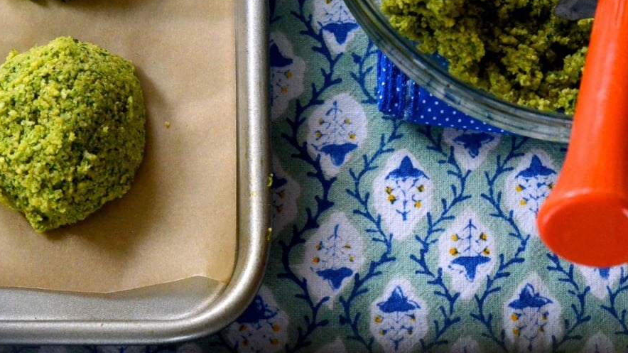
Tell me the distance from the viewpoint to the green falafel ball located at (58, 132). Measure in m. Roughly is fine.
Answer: Roughly 0.31m from the viewpoint.
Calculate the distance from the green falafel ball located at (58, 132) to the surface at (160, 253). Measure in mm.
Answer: 46mm
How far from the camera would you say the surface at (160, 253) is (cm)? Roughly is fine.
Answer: Close to 32cm.
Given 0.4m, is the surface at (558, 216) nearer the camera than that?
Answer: Yes
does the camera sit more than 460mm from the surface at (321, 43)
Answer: No
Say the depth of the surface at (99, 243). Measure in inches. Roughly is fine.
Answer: Estimated at 13in.
